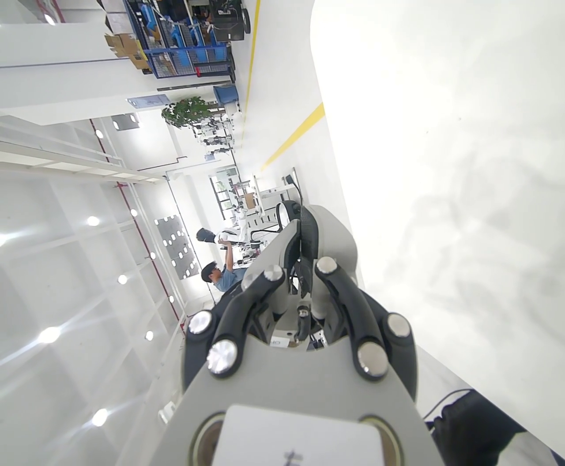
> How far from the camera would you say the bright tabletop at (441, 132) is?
Close to 19.7 centimeters.
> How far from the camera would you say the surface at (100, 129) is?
Close to 521.1 centimeters.
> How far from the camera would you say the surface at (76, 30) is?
Close to 349.0 centimeters.
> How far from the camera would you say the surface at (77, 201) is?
Close to 418.0 centimeters.
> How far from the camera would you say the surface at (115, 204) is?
Close to 518.6 centimeters.
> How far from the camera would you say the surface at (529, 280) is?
Close to 16.6 centimeters.
